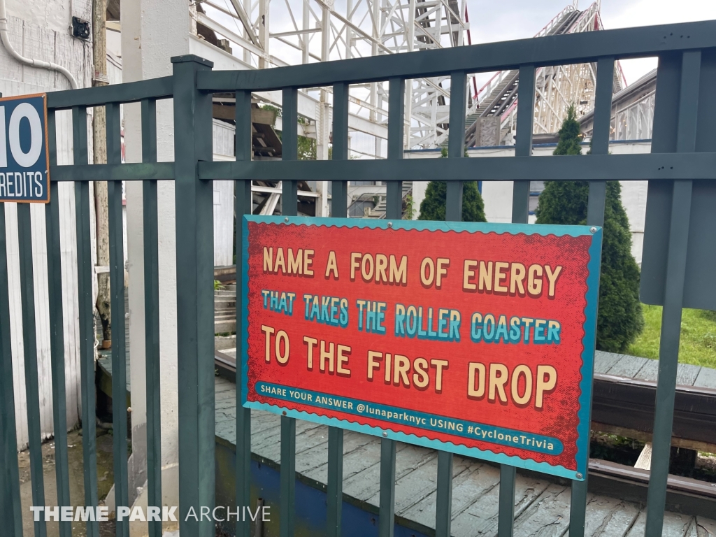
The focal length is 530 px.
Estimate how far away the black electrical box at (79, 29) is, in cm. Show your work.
Opposite edges: (81, 18), (81, 39)
Physical span: about 15.1 cm
Apparent span = 39 - 18 = 21 px
Distance = focal length * physical span / apparent span = 530 * 15.1 / 21 = 381.1 cm
